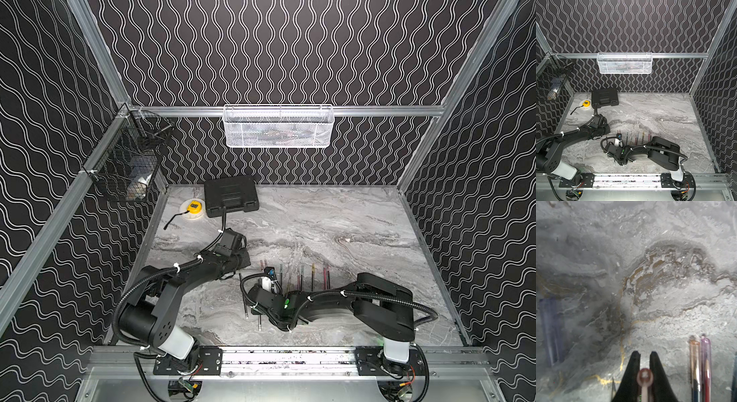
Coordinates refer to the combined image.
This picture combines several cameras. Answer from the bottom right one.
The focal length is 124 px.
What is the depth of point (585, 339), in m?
0.101
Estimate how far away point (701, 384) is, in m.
0.141
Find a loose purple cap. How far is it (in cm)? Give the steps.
Pixel: (550, 331)
Endpoints: (547, 298), (557, 362)
Span in pixels = √((557 − 547)² + (362 − 298)²) = 65 px
True span ≈ 4.7 cm
Distance from the camera = focal length × true span ÷ span in pixels = 124 × 4.7 ÷ 65 = 9.0 cm
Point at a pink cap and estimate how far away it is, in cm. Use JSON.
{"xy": [645, 376], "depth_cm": 7.0}
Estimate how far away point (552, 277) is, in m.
0.095
